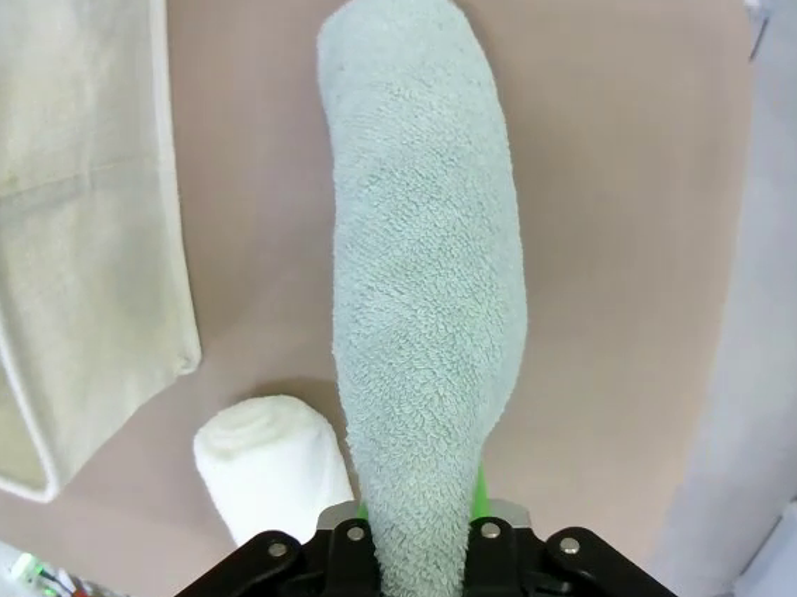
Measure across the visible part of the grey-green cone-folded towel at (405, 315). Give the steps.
Real span ≈ 5.3 cm
Opposite edges: (333, 320), (526, 309)
Apparent span = sqrt((526 - 333)^2 + (320 - 309)^2) = 193 px
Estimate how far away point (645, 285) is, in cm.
26.4
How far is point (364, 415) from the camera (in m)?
0.114
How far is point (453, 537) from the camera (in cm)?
10.0
